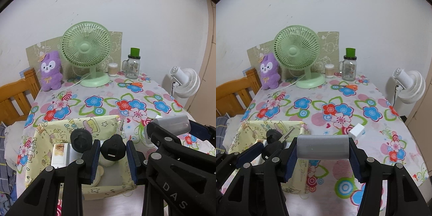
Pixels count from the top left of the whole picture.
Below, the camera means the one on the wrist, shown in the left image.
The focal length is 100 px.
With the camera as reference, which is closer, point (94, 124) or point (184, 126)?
point (184, 126)

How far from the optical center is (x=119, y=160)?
21.0 centimetres

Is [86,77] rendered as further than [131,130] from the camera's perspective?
Yes

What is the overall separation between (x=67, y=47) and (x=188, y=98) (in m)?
1.484

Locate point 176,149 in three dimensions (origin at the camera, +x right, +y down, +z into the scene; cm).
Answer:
(4.9, 2.9, 5.6)

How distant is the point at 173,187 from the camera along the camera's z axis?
0.032m

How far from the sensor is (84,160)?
74 millimetres

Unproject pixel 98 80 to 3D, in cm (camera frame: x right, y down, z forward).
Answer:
(-4.8, -14.6, 52.7)

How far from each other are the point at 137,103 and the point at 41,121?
0.394 metres

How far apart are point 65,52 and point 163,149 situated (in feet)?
1.523

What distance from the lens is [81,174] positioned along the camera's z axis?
0.204 ft

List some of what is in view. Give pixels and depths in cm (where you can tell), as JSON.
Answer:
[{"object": "wooden chair", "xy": [6, 103]}, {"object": "black-headed key", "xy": [113, 149], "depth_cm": 11.1}, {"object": "purple plush toy", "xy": [50, 71], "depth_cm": 45.7}, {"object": "green desk fan", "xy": [87, 55], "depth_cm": 36.9}, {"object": "black round cap", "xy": [81, 140], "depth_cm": 21.7}, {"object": "yellow patterned box", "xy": [81, 124], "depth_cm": 22.0}]

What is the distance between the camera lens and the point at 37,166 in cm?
14.6

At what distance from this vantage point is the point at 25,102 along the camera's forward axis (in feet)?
1.824

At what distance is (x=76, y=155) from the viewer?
237 millimetres

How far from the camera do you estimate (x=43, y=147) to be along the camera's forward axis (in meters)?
0.192

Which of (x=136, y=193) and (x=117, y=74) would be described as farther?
(x=117, y=74)

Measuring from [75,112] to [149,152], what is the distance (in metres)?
0.289
